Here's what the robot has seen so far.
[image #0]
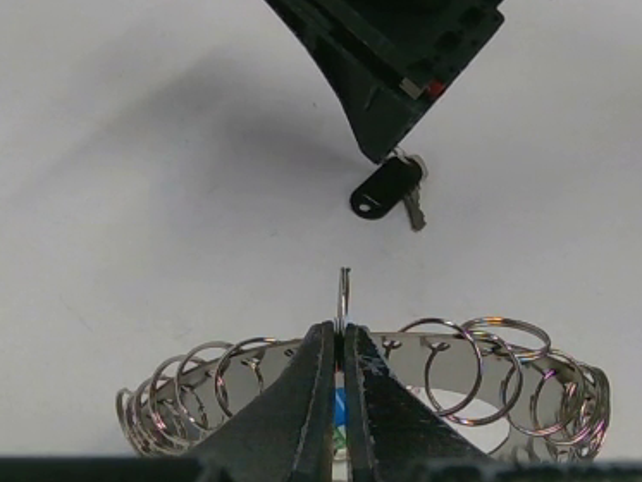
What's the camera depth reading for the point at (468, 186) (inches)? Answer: 14.4 inches
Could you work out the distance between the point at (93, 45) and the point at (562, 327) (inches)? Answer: 12.5 inches
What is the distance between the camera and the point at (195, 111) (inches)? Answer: 15.3 inches
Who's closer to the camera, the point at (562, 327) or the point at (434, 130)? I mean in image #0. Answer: The point at (562, 327)
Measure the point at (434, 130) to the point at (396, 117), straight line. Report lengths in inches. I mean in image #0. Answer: 3.3 inches
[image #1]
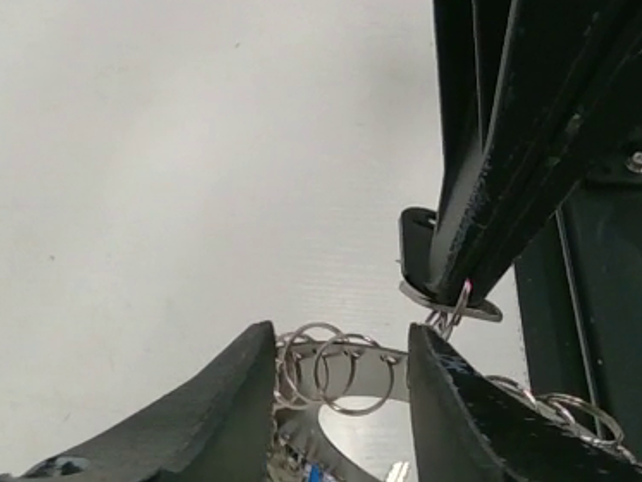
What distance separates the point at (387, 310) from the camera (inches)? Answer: 14.2 inches
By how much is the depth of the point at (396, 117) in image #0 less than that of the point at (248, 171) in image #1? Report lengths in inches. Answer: 4.3 inches
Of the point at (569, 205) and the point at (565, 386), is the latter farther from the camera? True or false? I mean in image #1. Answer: False
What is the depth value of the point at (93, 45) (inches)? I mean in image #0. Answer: 16.5 inches
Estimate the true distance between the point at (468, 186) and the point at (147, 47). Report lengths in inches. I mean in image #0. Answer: 8.5 inches
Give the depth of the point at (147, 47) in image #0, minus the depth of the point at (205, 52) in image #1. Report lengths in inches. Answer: -2.9 inches
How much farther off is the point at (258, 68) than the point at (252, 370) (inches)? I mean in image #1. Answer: 14.5 inches
